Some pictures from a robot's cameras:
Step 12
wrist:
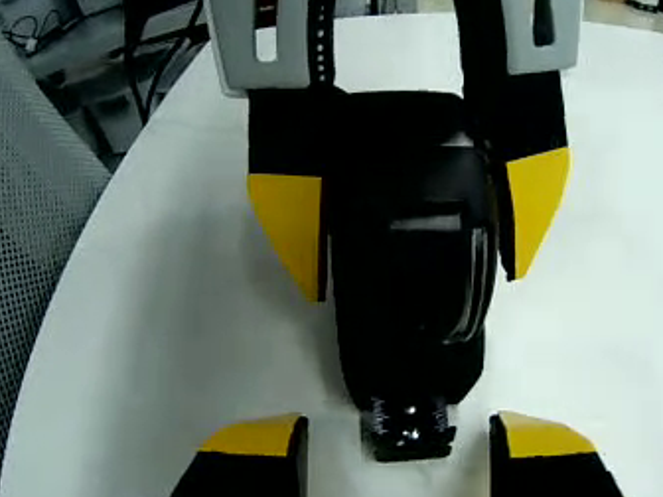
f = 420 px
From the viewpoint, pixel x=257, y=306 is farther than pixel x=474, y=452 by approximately 52 mm.
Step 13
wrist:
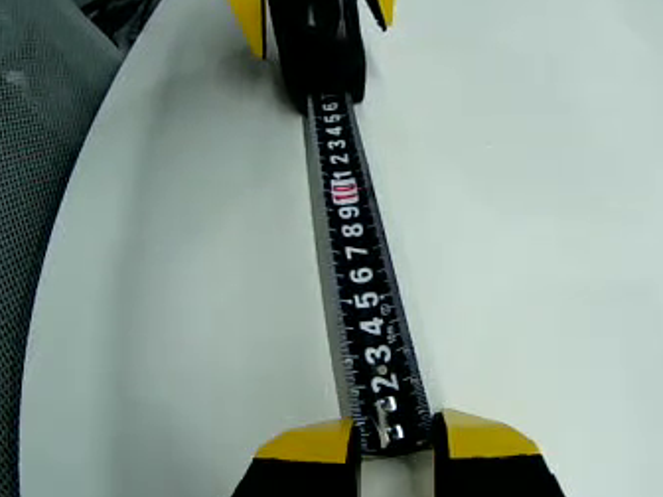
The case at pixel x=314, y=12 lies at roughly 177 mm from the camera.
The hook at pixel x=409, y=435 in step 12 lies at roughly 115 mm from the camera.
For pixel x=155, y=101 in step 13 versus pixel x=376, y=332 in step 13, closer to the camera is pixel x=376, y=332 in step 13.
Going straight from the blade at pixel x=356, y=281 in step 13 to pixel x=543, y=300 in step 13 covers 71 mm.
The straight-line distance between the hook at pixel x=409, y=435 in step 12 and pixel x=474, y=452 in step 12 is 26 mm.
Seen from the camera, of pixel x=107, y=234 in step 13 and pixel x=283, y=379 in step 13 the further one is pixel x=107, y=234 in step 13.
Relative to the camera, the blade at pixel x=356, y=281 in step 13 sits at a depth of 148 mm.
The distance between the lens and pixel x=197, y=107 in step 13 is 244 mm.
